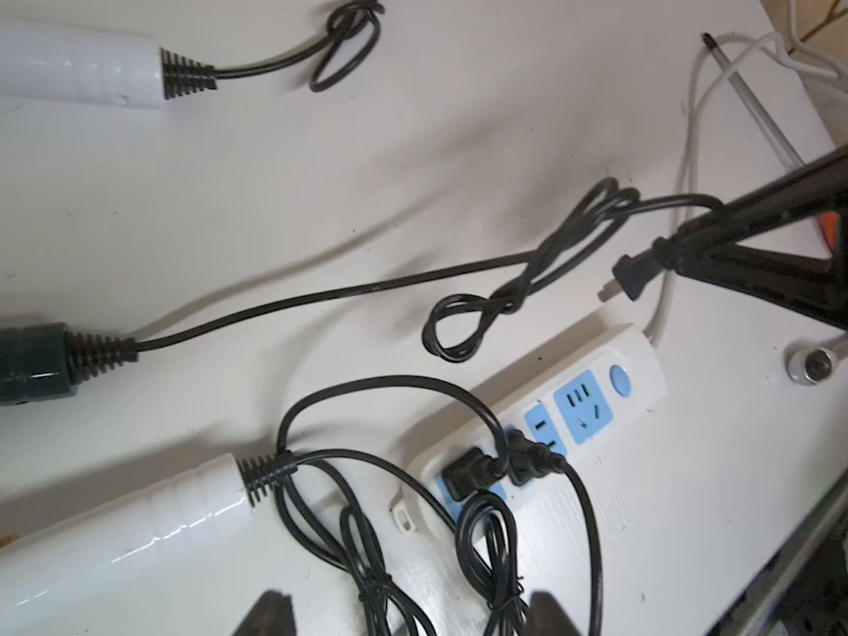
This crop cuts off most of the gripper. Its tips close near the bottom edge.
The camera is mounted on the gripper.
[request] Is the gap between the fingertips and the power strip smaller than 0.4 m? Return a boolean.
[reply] true
